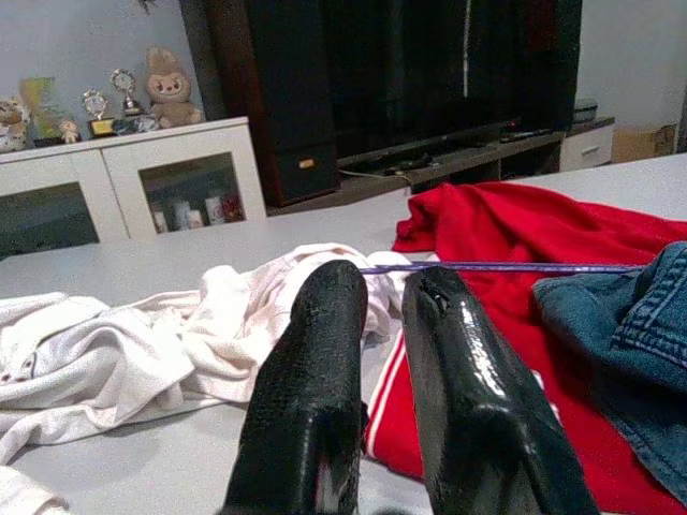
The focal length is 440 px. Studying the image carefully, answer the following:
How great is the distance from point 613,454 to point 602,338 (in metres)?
0.061

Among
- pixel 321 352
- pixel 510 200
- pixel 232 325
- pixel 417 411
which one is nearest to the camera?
pixel 321 352

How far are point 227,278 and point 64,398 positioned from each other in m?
0.149

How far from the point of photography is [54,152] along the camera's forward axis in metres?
0.981

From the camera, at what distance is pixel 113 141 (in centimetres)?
104.4

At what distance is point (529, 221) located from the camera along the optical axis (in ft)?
1.655

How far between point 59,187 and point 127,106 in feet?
1.512

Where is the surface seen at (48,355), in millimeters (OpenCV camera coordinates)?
(-202, 68, 291)

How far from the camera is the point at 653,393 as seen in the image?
0.233m

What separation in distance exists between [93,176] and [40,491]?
0.970 metres

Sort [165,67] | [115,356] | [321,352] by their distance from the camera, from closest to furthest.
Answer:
[321,352], [115,356], [165,67]

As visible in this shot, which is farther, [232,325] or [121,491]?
[232,325]

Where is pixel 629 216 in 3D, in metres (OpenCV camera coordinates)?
(0.339, -0.047, 0.519)

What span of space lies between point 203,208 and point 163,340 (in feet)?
3.520

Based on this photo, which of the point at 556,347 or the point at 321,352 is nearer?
the point at 321,352

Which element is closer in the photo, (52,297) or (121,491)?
(121,491)

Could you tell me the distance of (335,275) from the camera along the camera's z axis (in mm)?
92

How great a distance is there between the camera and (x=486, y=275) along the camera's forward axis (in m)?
0.426

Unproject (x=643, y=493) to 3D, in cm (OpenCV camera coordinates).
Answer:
(13.6, 10.9, 19.8)

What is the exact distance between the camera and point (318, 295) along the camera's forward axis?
8.3cm

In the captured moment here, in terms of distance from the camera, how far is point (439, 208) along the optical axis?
1.865 ft

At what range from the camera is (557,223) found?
1.618 feet

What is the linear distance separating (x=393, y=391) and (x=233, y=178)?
110.6cm
